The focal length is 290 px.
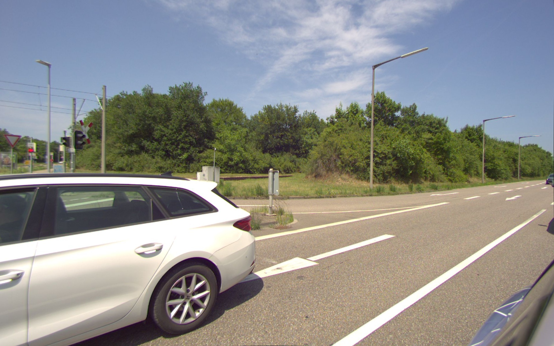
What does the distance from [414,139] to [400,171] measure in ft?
16.0

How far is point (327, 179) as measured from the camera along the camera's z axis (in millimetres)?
27051

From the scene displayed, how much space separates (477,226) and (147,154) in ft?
137

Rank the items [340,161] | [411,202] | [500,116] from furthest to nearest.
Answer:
[500,116] > [340,161] > [411,202]

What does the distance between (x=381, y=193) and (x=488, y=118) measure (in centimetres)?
3107

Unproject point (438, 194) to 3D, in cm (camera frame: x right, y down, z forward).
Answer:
(1138, 162, 1972)

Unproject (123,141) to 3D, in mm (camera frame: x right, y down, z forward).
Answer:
(-21473, -3956, 41077)

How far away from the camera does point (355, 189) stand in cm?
1990

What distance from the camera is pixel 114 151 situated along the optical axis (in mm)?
40175

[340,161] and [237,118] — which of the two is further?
[237,118]

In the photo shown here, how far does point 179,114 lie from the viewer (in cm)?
4125

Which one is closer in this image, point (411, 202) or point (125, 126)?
point (411, 202)

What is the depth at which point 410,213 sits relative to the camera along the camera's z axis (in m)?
10.4

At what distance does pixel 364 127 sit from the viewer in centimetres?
3587

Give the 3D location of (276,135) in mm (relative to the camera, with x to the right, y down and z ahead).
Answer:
(609, -6256, 54791)

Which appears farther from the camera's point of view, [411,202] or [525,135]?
[525,135]

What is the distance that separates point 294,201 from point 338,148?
14.9 metres

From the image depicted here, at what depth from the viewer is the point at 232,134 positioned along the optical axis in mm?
49986

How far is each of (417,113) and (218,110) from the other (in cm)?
3669

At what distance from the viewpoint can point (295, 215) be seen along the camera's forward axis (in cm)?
977

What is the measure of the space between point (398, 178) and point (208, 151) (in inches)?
1022

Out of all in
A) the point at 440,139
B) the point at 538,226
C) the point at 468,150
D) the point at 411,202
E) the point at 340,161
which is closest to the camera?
the point at 538,226

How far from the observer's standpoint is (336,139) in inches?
1104
